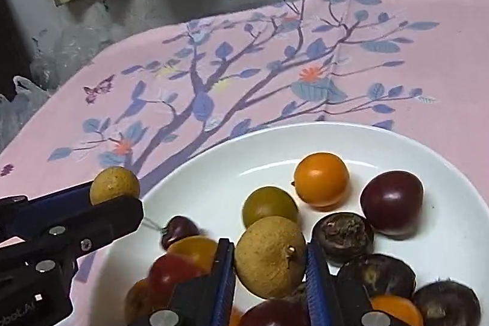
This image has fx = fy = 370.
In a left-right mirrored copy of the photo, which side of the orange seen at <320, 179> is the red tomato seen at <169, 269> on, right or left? Right
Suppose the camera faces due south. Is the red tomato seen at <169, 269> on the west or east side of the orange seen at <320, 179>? East
